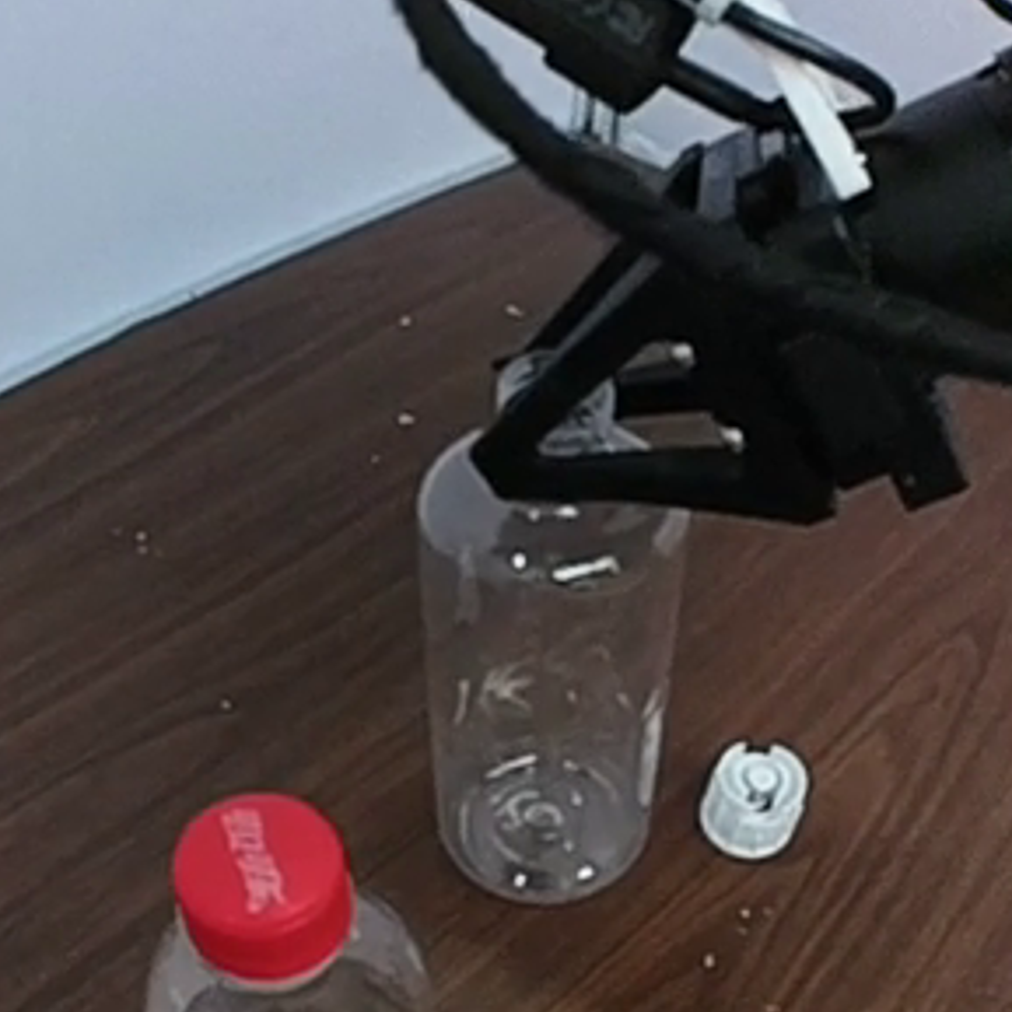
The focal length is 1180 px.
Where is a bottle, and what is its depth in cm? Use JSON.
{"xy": [551, 600], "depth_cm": 27.6}
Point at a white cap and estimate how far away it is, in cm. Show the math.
Pixel: (754, 796)
Opposite edges: (740, 855), (767, 749)
Size in pixels = sqrt((767 - 740)^2 + (855 - 749)^2) = 109 px
Actual size: about 3.6 cm
Distance from the camera = focal length * actual size / size in pixels = 1180 * 3.6 / 109 = 39.0 cm
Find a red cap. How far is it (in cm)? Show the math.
Pixel: (264, 891)
Opposite edges: (262, 796), (262, 978)
Size in pixels = 978 - 796 = 182 px
Actual size: about 3.1 cm
Distance from the camera = focal length * actual size / size in pixels = 1180 * 3.1 / 182 = 20.1 cm
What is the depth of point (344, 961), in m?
0.209
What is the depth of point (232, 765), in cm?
40.1
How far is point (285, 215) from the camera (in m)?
0.670
